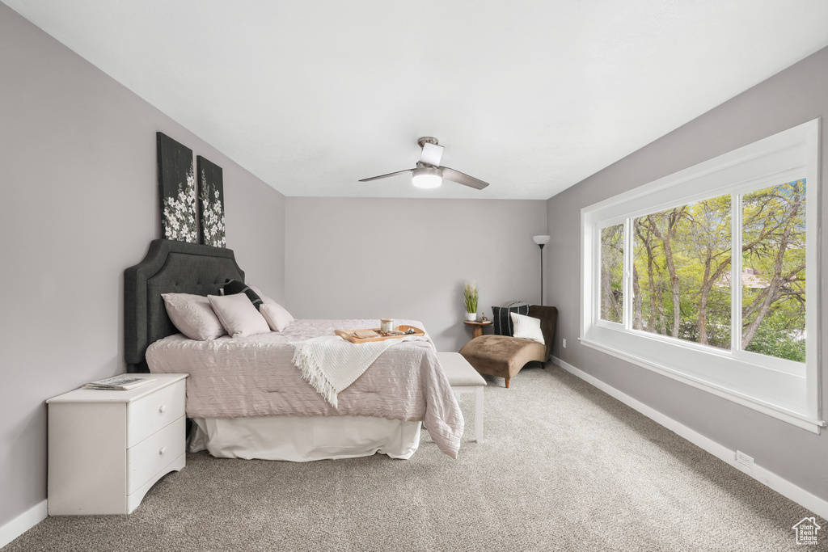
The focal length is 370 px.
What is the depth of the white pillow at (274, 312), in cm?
312.5
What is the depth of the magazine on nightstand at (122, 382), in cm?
196.1
